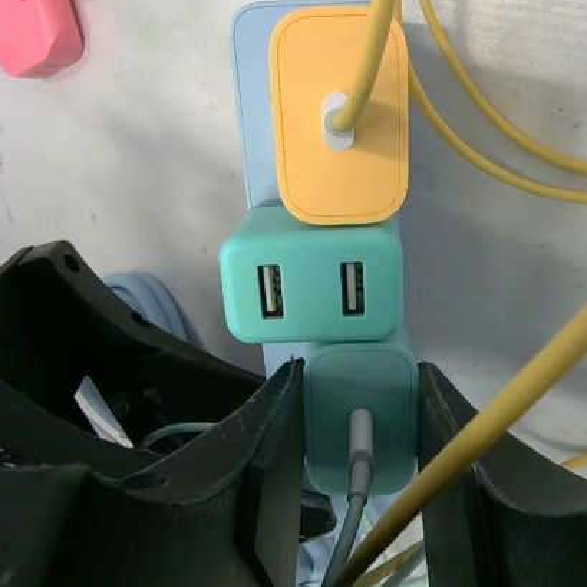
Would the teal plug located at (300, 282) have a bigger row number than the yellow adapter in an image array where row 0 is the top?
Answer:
yes
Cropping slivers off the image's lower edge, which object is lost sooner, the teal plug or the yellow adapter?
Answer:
the teal plug
